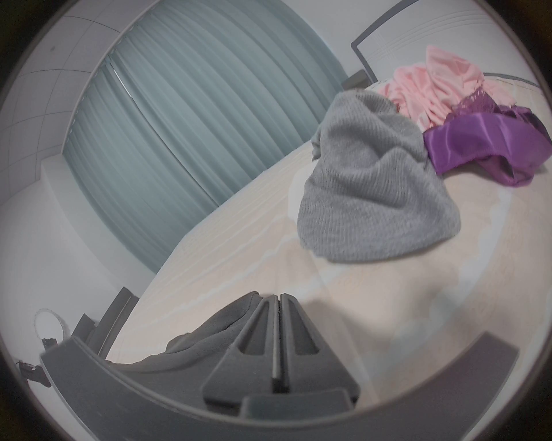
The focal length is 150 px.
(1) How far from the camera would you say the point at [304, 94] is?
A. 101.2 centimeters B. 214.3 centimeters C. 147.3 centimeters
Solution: A.
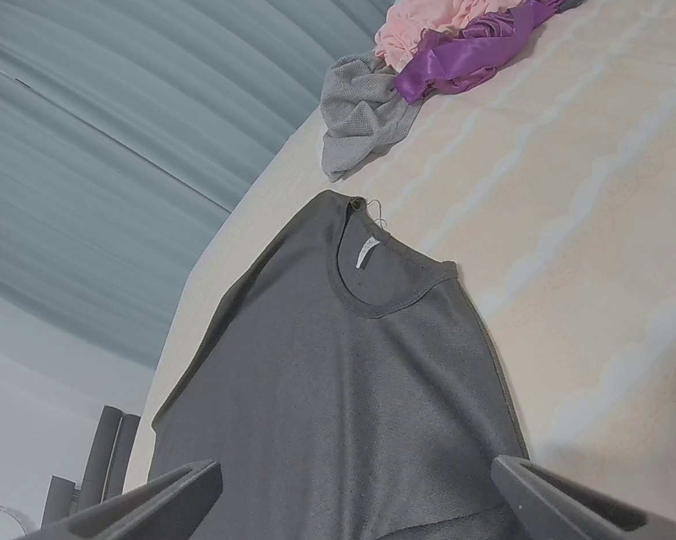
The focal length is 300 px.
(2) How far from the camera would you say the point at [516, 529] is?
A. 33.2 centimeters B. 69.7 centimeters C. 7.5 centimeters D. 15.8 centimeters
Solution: C.
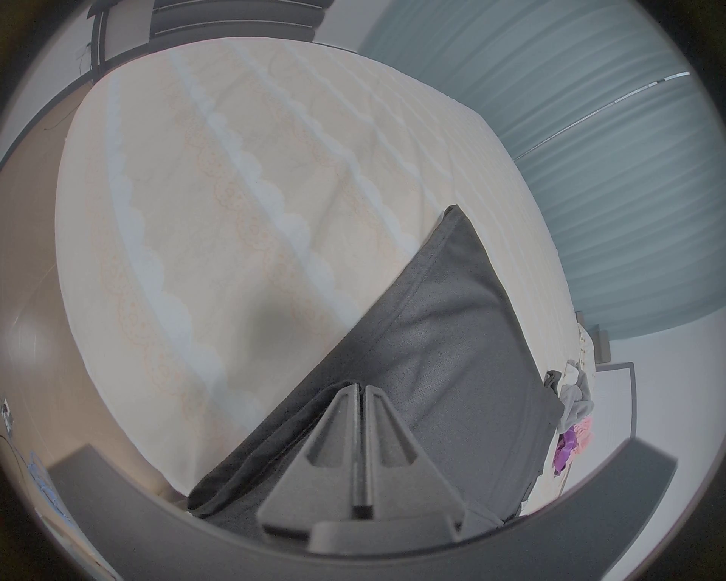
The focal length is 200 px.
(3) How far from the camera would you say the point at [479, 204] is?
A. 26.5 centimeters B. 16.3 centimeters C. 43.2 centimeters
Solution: A.
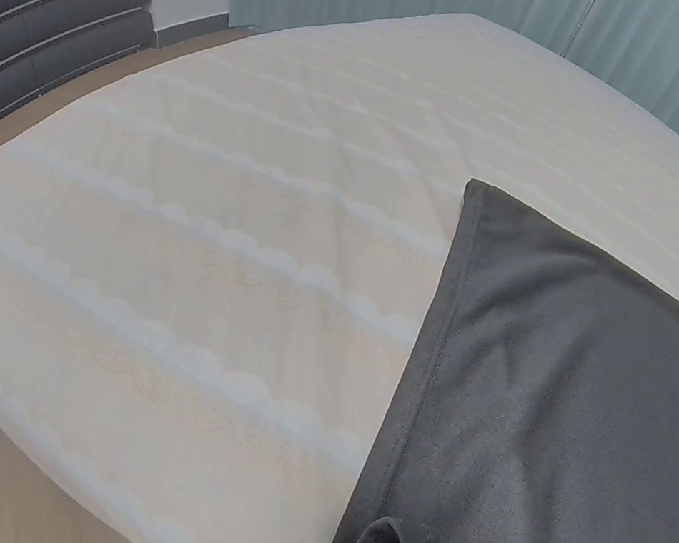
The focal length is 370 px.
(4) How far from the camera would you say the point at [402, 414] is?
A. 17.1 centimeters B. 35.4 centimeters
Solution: A.
